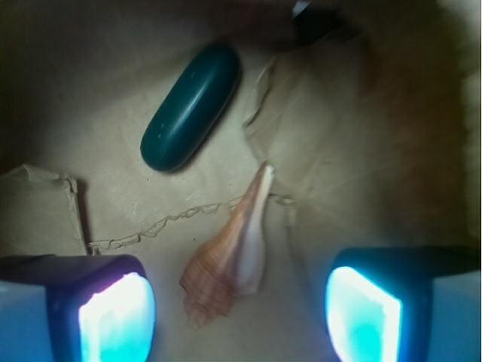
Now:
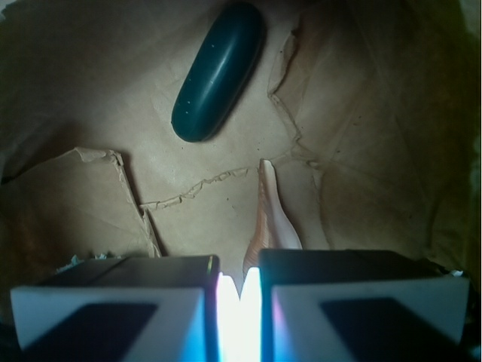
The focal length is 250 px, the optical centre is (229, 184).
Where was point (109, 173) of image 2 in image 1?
[58, 202]
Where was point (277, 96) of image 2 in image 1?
[252, 128]
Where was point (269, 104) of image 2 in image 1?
[243, 139]
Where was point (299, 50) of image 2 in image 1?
[273, 90]
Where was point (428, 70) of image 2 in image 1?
[390, 112]
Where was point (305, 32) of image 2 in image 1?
[278, 74]
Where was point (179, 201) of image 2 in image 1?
[137, 240]
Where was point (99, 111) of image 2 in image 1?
[60, 133]
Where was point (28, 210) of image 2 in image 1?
out of view
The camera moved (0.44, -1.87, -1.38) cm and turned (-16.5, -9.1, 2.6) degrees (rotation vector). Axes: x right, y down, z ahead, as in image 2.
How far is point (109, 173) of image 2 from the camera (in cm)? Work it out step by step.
Match in image 1: (58, 202)
Lens distortion: too large to triangulate
Depth ≈ 15.4 cm
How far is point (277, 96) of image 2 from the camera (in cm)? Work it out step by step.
Match in image 1: (252, 128)
Lens distortion: small
Corrected for the turn = (252, 128) rotated by (16.5, 9.1, -2.6) degrees = (294, 39)
Parallax in y = 39 − 96 = -57 px
Pixels from centre = 39 − 184 = -145 px
Depth = (focal length × move down − pixels from centre × move ahead) ÷ parallax = (250 × (-1.87) − (-145) × (-1.38)) ÷ (-57) = (-467.5 − 200.1) ÷ (-57) = -667.6 ÷ (-57) = 11.7 cm
